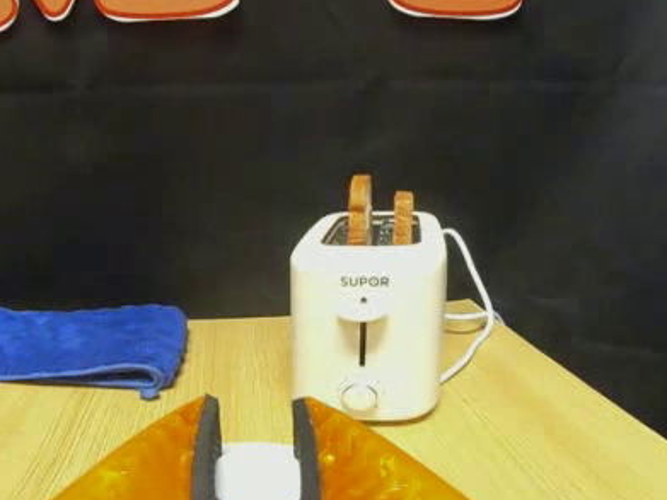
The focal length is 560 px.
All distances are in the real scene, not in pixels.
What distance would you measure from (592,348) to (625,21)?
0.445 metres

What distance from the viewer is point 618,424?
37.3 cm

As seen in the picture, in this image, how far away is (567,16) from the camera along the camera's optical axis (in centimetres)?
52.0

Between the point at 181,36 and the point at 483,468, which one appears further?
the point at 181,36

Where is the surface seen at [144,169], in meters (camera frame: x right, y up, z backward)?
(-0.200, 0.094, -0.545)

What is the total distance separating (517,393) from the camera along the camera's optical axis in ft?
1.481

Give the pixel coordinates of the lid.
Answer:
(260, 478)

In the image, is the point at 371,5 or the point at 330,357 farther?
the point at 371,5

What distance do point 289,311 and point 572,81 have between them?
0.444 metres

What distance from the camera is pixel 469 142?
1.895 feet

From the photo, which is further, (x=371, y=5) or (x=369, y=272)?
(x=371, y=5)

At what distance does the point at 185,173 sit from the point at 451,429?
38.5 cm

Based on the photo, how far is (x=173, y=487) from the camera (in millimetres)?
103

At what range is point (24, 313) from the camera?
0.561 m

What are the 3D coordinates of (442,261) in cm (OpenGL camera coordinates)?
(7.9, -1.1, -39.1)

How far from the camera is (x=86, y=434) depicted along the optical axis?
0.397 m

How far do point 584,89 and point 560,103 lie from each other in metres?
0.036

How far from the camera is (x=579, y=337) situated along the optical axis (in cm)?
64.3
